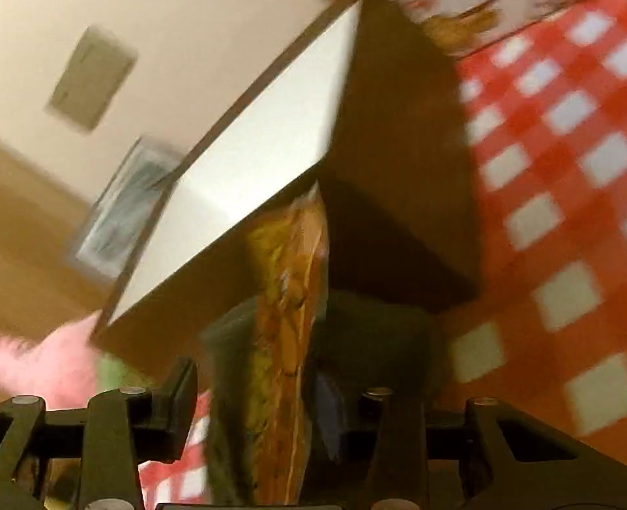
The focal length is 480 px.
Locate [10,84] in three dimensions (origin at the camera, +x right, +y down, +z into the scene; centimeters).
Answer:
(-49.1, -28.6, 65.6)

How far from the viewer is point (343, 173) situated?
8.15 inches

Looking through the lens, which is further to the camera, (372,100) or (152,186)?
(152,186)

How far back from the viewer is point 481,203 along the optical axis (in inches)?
11.53

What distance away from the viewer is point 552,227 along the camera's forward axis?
237mm

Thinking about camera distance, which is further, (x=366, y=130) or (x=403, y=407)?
(x=366, y=130)

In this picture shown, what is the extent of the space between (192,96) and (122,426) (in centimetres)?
66.8

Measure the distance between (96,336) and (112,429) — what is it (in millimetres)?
379

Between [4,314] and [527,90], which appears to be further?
[4,314]

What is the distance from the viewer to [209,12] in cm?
58.5

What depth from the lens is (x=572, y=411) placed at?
0.176 m

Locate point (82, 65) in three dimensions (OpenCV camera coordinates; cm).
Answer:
(-34.2, -29.0, 63.8)

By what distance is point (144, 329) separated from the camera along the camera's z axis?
0.363 m

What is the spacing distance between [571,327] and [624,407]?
0.050 meters

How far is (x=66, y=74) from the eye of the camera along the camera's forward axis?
0.648 meters

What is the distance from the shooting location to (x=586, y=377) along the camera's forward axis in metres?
0.180

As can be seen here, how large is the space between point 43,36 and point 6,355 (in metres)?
0.473
